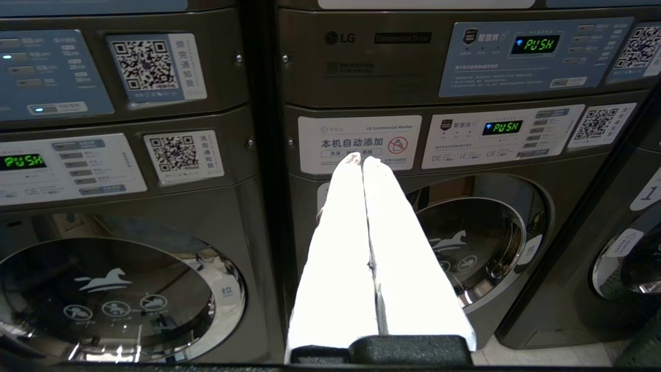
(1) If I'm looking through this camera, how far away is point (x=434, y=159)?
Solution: The camera depth at point (x=434, y=159) is 22.8 inches.
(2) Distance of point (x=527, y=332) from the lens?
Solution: In camera coordinates, point (x=527, y=332) has a depth of 44.4 inches.
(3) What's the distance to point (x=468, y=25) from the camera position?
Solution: The camera depth at point (x=468, y=25) is 17.2 inches.
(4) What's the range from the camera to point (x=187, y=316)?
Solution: The camera depth at point (x=187, y=316) is 30.7 inches.
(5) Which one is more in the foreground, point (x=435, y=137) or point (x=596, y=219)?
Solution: Checking point (x=435, y=137) against point (x=596, y=219), the one with less depth is point (x=435, y=137).
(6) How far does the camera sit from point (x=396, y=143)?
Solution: From the lens, point (x=396, y=143) is about 21.5 inches away.
